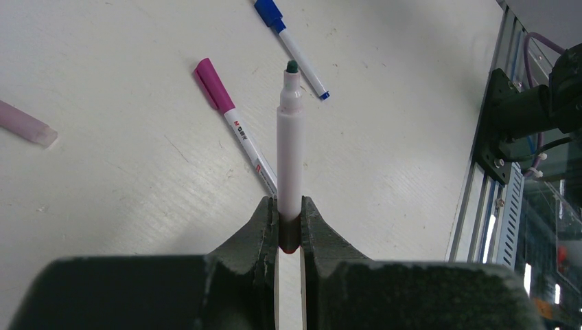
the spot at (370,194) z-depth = 28 cm
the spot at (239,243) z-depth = 9 cm
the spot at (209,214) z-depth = 20 cm
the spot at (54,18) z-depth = 18 cm
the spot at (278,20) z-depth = 26 cm
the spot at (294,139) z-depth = 10 cm
